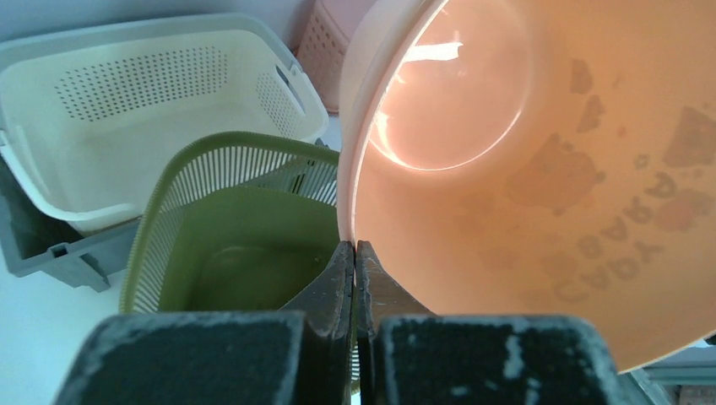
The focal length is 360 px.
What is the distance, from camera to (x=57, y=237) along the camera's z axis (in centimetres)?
47.9

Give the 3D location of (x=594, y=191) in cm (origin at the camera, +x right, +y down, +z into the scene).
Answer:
(15.0, -0.8, 23.0)

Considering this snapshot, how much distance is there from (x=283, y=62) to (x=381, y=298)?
1.898ft

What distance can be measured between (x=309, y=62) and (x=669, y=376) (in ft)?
3.218

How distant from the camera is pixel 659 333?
0.197 metres

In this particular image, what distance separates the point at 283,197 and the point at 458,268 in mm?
301

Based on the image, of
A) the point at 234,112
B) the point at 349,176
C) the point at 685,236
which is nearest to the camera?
the point at 349,176

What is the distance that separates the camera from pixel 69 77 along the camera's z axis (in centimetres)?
50.7

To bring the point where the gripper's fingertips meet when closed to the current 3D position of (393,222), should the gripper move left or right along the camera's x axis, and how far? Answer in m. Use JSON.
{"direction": "right", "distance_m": 0.021}

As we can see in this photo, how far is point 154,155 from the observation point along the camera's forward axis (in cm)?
62.8

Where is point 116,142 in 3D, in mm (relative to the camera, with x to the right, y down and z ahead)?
(-417, -106, 615)

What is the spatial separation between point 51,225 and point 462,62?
553mm

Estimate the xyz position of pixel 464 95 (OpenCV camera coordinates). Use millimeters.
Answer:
(65, -67, 222)

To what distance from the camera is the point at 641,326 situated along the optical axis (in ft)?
0.660

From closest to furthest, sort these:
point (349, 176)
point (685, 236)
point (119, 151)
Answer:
point (349, 176), point (685, 236), point (119, 151)

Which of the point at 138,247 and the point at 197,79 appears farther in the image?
the point at 197,79

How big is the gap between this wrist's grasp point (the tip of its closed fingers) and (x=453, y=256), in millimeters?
97

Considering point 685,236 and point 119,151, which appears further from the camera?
point 119,151

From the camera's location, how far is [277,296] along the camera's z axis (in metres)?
0.607

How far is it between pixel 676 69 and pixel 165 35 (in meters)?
0.608

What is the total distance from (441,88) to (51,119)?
1.946 feet

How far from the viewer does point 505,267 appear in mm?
230

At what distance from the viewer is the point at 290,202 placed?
488mm

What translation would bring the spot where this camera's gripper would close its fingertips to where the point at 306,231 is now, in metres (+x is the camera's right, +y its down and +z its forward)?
(-0.080, 0.025, 0.410)

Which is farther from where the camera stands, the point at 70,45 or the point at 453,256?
the point at 70,45

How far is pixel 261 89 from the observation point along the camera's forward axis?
67.6 centimetres

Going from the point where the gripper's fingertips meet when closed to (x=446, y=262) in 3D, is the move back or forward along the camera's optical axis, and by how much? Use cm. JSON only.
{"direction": "forward", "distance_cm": 7.0}
